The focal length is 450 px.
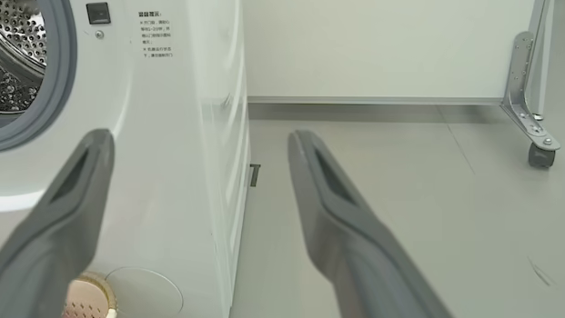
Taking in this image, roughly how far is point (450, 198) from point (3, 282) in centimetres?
93.8

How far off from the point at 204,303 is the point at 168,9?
387 millimetres

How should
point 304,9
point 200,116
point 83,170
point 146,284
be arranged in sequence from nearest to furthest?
point 83,170, point 200,116, point 146,284, point 304,9

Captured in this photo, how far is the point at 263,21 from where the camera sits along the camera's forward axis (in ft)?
3.32

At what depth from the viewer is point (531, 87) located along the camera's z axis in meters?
1.11

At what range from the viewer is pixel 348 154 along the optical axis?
3.472 feet

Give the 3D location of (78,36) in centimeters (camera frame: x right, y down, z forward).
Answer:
(-20.4, -12.4, 41.0)

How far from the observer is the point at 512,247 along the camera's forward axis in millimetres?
822

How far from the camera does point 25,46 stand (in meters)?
0.78

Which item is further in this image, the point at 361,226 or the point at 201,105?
the point at 201,105

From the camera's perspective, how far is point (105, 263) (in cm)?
54.5

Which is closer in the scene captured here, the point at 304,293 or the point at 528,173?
the point at 304,293

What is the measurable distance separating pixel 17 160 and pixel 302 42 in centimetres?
71.3

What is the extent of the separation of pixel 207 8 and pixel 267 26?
22.32 inches

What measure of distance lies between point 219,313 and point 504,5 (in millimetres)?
848

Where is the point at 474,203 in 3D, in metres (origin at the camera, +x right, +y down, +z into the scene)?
(0.343, 0.078, 0.920)

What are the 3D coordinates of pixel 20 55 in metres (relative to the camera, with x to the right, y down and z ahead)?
(-0.520, -0.208, 0.788)

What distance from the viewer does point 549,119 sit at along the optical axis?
46.90 inches

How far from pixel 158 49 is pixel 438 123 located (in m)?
0.91

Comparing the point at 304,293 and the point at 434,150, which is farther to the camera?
the point at 434,150

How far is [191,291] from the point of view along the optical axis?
57.7cm

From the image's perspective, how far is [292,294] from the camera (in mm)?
717

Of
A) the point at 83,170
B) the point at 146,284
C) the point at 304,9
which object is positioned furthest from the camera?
the point at 304,9
